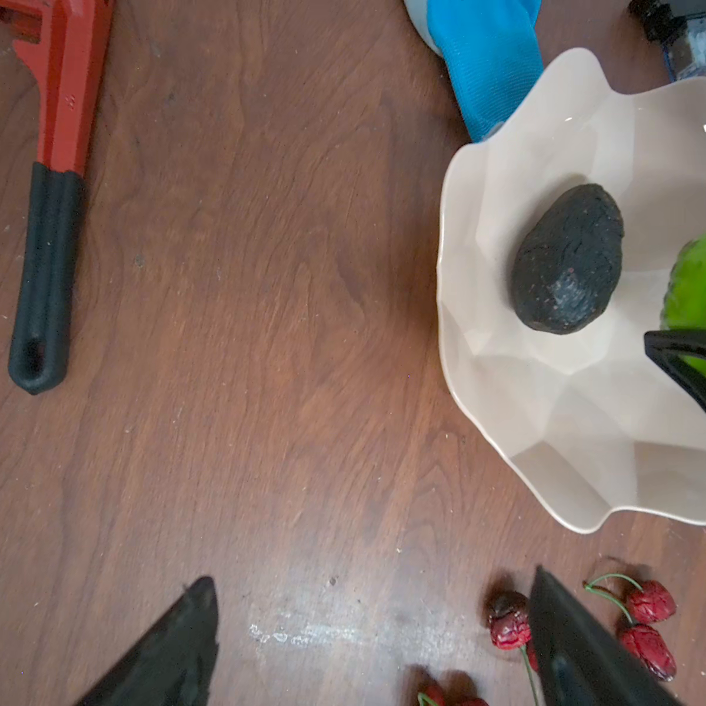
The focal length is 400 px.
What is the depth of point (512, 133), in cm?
22.6
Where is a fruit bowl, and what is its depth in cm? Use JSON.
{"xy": [606, 439], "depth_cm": 25.5}
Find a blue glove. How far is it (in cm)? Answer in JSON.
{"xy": [481, 33], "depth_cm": 26.1}
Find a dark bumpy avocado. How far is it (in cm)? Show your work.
Location: (568, 260)
Opposite edges: (525, 237), (617, 281)
Size in pixels = sqrt((617 - 525)**2 + (281 - 237)**2) = 102 px
Actual size ~ 5.6 cm
Distance = focal length * actual size / size in pixels = 400 * 5.6 / 102 = 22.0 cm
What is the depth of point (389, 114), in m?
0.263
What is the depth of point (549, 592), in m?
0.084
